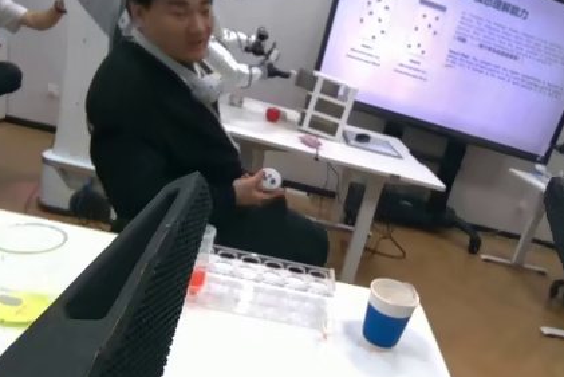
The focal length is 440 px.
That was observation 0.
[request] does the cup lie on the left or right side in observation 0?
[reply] right
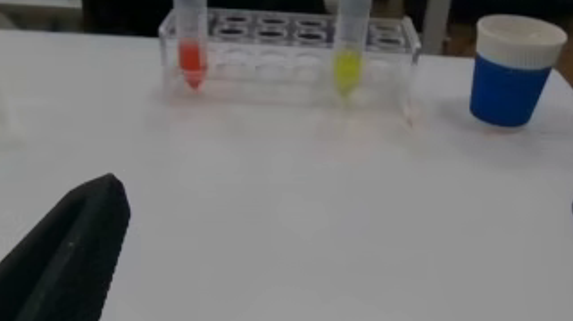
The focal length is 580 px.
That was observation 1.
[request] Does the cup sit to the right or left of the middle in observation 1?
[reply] right
